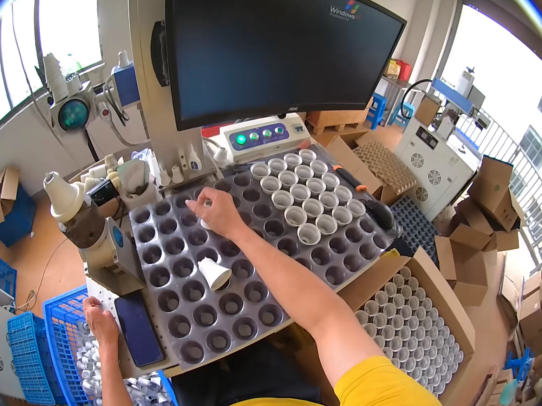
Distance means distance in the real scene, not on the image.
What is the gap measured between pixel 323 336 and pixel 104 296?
1.540ft

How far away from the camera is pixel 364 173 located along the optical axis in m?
1.462

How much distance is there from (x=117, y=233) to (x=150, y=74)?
31.0cm

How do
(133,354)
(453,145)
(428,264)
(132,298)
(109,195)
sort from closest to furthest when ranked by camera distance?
1. (133,354)
2. (132,298)
3. (109,195)
4. (428,264)
5. (453,145)

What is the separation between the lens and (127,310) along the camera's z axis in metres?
0.336

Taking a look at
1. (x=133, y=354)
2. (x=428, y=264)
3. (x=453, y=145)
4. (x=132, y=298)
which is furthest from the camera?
(x=453, y=145)

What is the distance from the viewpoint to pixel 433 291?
1.902 ft

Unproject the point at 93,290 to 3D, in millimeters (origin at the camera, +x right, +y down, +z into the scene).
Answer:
(-424, 202, 350)

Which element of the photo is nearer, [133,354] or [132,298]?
[133,354]

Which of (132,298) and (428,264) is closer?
(132,298)

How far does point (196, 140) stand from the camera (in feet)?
1.646

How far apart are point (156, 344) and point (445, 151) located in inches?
74.82

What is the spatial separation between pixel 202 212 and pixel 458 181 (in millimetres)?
1854

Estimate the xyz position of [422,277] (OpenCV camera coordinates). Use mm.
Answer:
(571, 270, 625)

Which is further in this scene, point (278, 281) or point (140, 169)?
point (140, 169)

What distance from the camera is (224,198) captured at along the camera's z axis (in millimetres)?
418

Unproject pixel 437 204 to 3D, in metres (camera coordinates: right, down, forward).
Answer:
(1.397, -0.005, 1.408)

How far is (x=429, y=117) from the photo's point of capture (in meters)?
1.209

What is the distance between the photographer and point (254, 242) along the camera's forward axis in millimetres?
381

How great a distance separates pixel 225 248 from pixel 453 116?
1.749 metres

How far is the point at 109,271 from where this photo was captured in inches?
13.53

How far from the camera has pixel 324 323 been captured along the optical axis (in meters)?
0.298

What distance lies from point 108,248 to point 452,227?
9.713 feet
